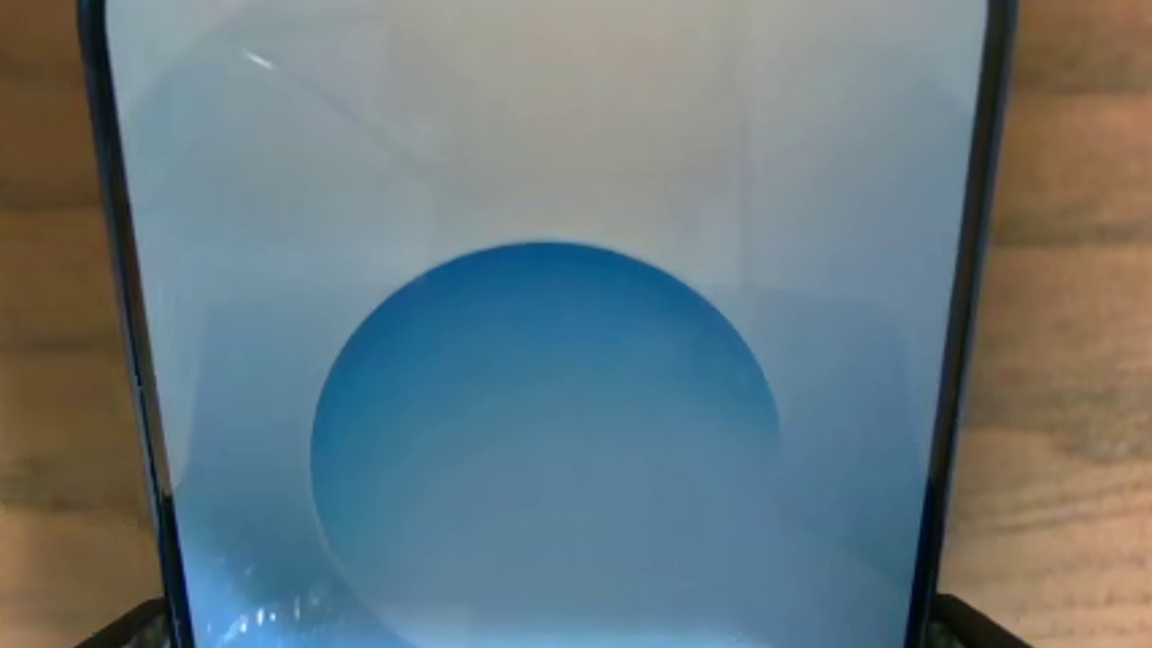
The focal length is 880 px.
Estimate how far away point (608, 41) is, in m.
0.072
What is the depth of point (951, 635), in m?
0.091
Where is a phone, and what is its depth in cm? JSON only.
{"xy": [546, 144], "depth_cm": 7.5}
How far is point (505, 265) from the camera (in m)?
0.078
